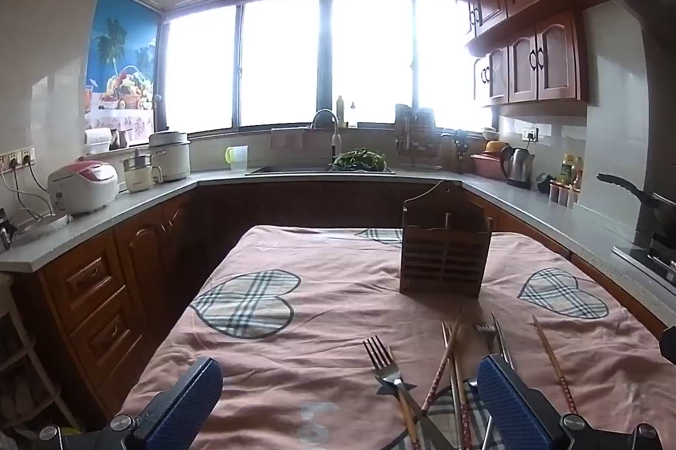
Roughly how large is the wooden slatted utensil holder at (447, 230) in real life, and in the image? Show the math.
Physical size ≈ 19.0 cm
Opposite edges: (443, 292), (449, 181)
Size in pixels = √((449 − 443)² + (292 − 181)²) = 111 px
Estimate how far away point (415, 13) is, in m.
1.702
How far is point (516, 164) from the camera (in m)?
1.477
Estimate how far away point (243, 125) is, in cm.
206.8
